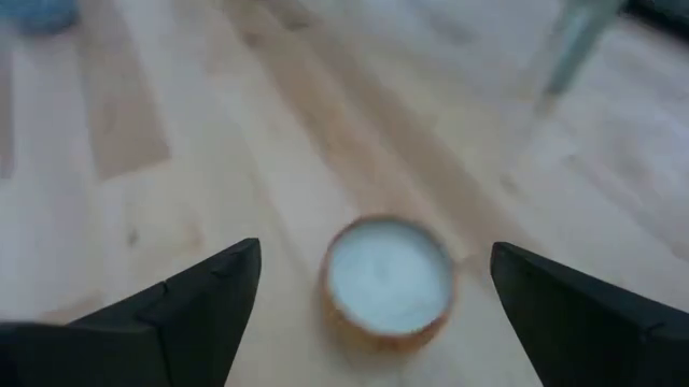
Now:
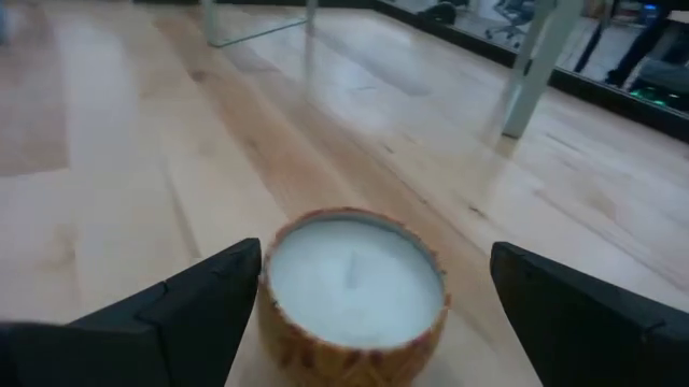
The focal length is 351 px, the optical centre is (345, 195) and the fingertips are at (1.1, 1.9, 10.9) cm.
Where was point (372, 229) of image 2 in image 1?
[406, 231]
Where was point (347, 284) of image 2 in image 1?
[385, 278]
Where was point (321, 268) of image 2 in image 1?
[368, 265]
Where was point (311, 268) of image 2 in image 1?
[361, 264]
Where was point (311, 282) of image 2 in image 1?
[360, 276]
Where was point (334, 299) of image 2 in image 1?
[376, 289]
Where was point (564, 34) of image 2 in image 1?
out of view
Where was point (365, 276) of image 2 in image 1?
[397, 273]
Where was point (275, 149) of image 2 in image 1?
[330, 126]
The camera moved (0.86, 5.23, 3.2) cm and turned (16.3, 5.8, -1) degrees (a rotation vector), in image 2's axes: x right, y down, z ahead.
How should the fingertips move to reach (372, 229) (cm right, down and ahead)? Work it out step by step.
Match in image 1: (406, 231)
Lens distortion: small
With the camera's turn undone = (406, 231) rotated by (-16.3, -5.8, 1) degrees = (371, 338)
Parallax in y = 338 - 229 = 109 px
Pixels from centre = 338 - 195 = 143 px
Depth = (focal length * move down - pixels from centre * move ahead) / parallax = (351 * 5.23 - 143 * 3.2) / 109 = (1835.73 - 457.6) / 109 = 1378.13 / 109 = 12.6 cm
Right of the camera = (x - centre x) * depth / focal length = (372 - 345) * 12.6 / 351 = 1.0 cm
Down from the camera = (y - centre y) * depth / focal length = (229 - 195) * 12.6 / 351 = 1.2 cm
From the fingertips = (right, down, depth) - fingertips = (1.0, 1.2, 12.6) - (1.1, 1.9, 10.9) = (-0.1, -0.7, 1.7) cm
Would the fingertips close on that exact spot? no
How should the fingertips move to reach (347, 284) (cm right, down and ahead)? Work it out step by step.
Match in image 1: (385, 278)
Lens distortion: small
With the camera's turn undone = (385, 278) rotated by (-16.3, -5.8, 1) degrees = (349, 394)
Parallax in y = 394 - 284 = 110 px
Pixels from centre = 394 - 195 = 199 px
Depth = (focal length * move down - pixels from centre * move ahead) / parallax = (351 * 5.23 - 199 * 3.2) / 110 = (1835.73 - 636.8) / 110 = 1198.93 / 110 = 10.9 cm
Right of the camera = (x - centre x) * depth / focal length = (347 - 345) * 10.9 / 351 = 0.1 cm
Down from the camera = (y - centre y) * depth / focal length = (284 - 195) * 10.9 / 351 = 2.8 cm
From the fingertips = (right, down, depth) - fingertips = (0.1, 2.8, 10.9) - (1.1, 1.9, 10.9) = (-1.0, 0.9, 0.0) cm
Would the fingertips close on that exact spot? yes
